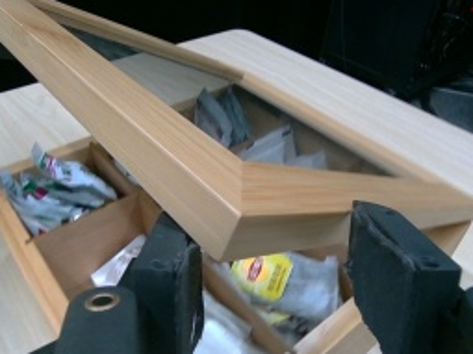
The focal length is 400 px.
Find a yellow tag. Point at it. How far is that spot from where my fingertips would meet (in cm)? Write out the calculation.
Where the fingertips would meet: pixel (272, 228), depth: about 11.2 cm
Yellow tag: pixel (262, 273), depth: about 22.9 cm
Ahead = object depth - fingertip depth = 22.9 - 11.2 = 11.7 cm
Right of the fingertips: about 0.4 cm
Down from the fingertips: about 3.2 cm
Straight-line distance = sqrt(ahead^2 + right^2 + down^2) = sqrt(11.7^2 + 0.4^2 + 3.2^2) = 12.1 cm
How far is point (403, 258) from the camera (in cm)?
7.0
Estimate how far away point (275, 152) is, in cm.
31.2
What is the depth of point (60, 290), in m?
0.20
